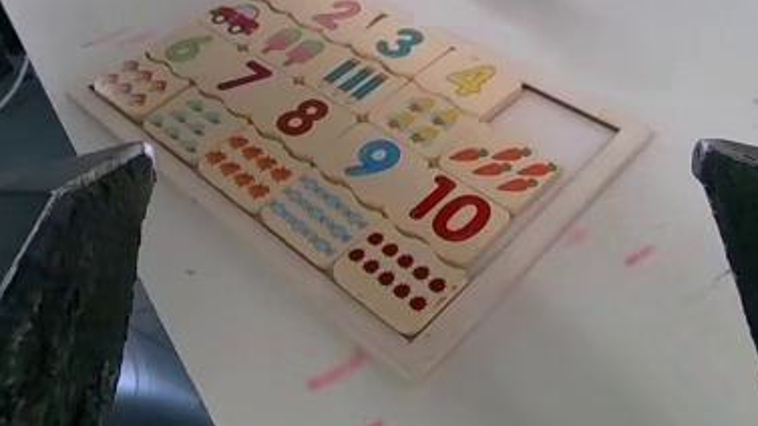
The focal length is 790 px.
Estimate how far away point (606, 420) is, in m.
0.206
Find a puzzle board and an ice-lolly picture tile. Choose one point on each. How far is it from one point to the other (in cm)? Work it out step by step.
Puzzle board: at (379, 153), depth ~ 28.3 cm
Ice-lolly picture tile: at (192, 123), depth ~ 30.7 cm
Gap across the image ~ 7.3 cm
Depth gap = 30.7 - 28.3 = 2.4 cm
Distance = sqrt(gap across the image**2 + depth gap**2) = sqrt(7.3**2 + 2.4**2) = 7.7 cm
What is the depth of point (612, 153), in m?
0.274
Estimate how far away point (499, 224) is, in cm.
25.4
